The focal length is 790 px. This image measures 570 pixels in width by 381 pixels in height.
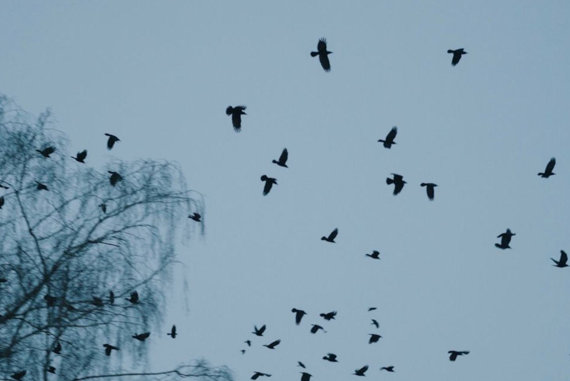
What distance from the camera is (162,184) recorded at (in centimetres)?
1286

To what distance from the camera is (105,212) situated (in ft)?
40.3

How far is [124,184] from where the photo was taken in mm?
12749

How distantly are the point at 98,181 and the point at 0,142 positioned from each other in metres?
1.46

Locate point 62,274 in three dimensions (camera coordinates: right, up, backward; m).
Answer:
(-3.08, -1.19, -11.45)

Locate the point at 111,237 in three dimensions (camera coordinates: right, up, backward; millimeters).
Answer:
(-2556, -726, -12192)

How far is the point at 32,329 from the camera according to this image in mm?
11206

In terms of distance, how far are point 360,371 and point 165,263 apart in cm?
728

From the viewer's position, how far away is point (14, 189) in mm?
11887

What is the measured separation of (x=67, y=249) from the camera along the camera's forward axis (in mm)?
11697

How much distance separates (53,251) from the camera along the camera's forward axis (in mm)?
11807

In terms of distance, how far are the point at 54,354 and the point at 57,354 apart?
0.10 metres

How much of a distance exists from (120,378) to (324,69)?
538 centimetres

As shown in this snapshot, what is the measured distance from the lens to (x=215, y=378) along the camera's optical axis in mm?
12256

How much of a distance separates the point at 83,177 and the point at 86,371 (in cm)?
296

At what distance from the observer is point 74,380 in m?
11.1

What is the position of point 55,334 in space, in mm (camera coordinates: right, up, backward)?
(-3139, -2004, -11283)
